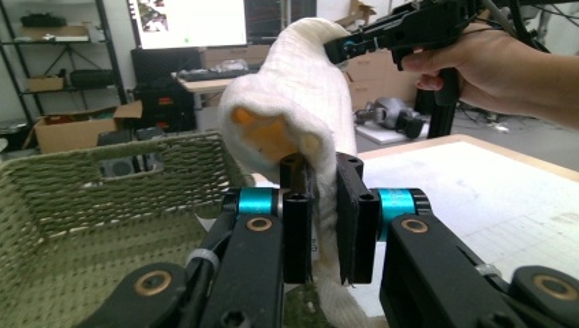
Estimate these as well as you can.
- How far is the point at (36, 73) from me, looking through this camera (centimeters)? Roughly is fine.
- about 260 centimeters
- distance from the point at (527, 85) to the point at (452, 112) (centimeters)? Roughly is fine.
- about 138 centimeters
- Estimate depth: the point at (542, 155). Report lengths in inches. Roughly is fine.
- about 94 inches
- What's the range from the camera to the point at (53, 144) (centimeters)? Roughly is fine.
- about 218 centimeters
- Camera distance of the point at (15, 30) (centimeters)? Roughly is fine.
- about 240 centimeters
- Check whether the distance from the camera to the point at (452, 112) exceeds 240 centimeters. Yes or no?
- no
